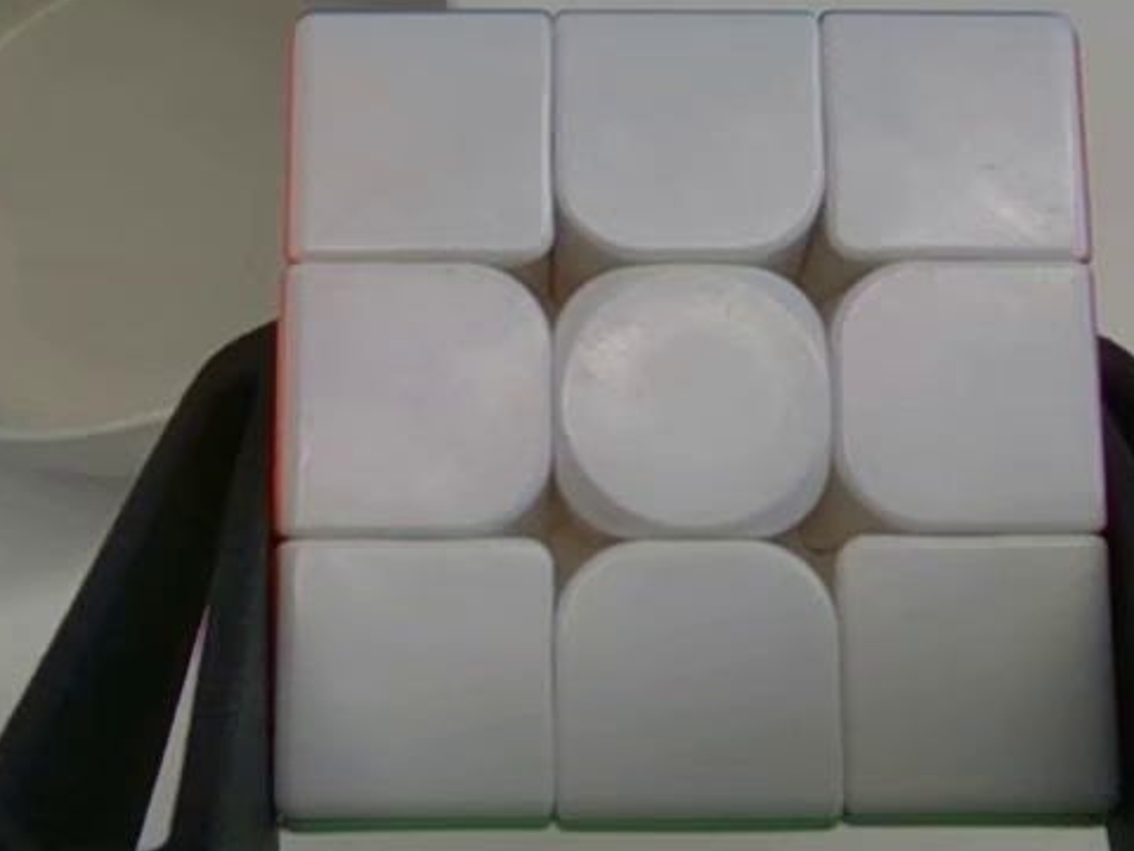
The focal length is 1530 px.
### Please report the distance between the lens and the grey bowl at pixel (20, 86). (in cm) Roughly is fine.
28 centimeters

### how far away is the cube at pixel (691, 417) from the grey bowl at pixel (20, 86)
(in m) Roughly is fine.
0.21 meters

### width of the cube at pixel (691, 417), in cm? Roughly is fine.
2 centimeters

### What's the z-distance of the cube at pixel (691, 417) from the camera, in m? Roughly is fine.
0.11 meters

